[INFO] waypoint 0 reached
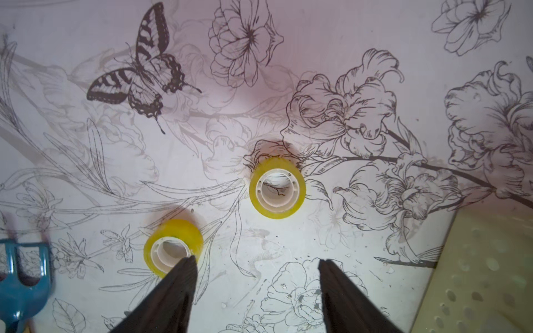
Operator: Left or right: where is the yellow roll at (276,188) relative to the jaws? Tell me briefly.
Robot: That's right.
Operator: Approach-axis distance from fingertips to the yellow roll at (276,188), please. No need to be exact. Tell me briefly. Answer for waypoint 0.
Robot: Approx. 78 mm.
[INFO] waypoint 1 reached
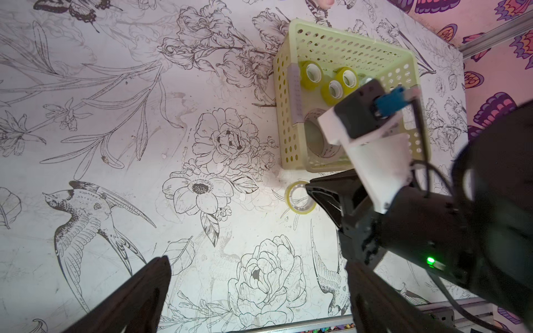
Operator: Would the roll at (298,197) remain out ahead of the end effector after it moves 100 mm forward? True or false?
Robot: true
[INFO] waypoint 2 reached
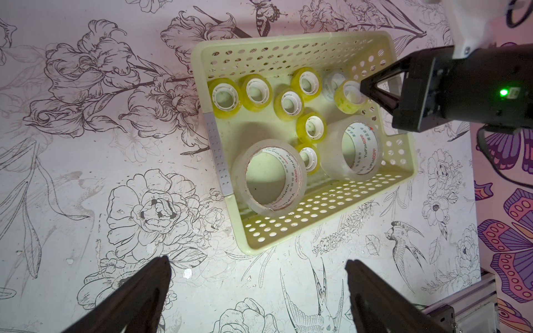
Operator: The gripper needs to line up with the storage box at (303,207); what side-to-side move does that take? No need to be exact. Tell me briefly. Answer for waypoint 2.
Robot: Close to 64 mm right.
